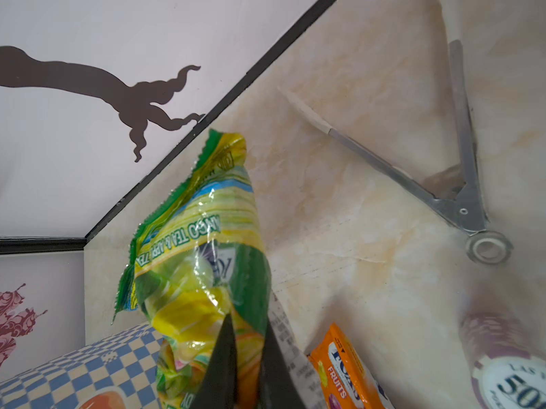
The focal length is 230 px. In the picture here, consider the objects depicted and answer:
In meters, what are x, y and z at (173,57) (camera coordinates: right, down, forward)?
(-0.148, -0.203, 0.316)

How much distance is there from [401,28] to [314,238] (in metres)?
0.215

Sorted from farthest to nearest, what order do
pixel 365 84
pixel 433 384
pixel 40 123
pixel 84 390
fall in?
pixel 40 123
pixel 365 84
pixel 433 384
pixel 84 390

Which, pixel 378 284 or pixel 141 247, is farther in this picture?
pixel 378 284

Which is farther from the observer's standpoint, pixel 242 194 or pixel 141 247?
pixel 141 247

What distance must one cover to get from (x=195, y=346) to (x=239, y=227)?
0.178 feet

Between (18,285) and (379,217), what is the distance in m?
0.891

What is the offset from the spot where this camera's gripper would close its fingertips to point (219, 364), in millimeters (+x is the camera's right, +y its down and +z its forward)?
(-5, -4, -29)

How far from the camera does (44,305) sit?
593mm

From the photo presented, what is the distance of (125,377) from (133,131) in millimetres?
371

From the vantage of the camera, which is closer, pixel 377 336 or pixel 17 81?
pixel 377 336

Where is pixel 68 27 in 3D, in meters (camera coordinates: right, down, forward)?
(-0.246, -0.199, 0.241)

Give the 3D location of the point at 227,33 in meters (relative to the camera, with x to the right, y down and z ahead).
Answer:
(-0.067, -0.229, 0.314)

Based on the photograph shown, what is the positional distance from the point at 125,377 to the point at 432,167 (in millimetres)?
309

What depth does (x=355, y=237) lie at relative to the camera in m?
0.244

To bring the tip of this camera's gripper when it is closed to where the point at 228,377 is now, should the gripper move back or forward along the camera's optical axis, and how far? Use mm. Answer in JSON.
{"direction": "back", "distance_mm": 33}

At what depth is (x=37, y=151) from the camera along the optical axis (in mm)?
363

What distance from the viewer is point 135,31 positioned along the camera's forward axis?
10.70 inches

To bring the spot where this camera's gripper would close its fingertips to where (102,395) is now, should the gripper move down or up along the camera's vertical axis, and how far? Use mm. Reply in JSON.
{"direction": "down", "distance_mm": 89}

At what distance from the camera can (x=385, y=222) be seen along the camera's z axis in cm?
23.1

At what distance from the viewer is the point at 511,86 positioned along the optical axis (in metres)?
0.194

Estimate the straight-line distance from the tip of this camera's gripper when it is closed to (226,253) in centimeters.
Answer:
3.8

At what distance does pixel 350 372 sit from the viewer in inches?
7.89

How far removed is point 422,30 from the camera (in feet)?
0.745

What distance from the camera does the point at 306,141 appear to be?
0.282 m

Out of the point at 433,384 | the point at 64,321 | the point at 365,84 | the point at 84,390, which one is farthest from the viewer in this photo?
the point at 64,321

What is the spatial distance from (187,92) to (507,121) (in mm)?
388
